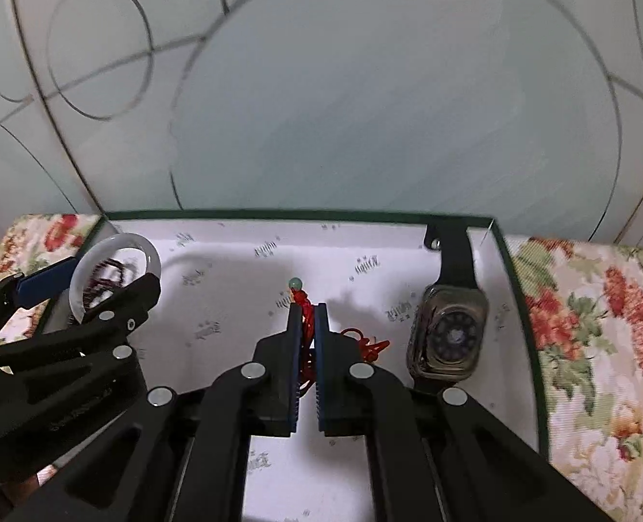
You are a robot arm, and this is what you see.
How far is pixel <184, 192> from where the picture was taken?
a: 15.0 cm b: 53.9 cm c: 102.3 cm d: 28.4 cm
d

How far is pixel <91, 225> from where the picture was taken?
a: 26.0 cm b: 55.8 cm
a

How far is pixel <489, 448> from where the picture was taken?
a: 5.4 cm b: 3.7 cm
a

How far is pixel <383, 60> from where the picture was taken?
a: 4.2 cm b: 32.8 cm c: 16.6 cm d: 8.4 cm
c

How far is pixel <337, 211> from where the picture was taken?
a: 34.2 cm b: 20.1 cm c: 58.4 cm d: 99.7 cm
b

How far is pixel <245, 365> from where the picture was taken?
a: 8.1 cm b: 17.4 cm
a

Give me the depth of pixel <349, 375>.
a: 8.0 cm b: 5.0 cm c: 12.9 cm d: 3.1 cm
a

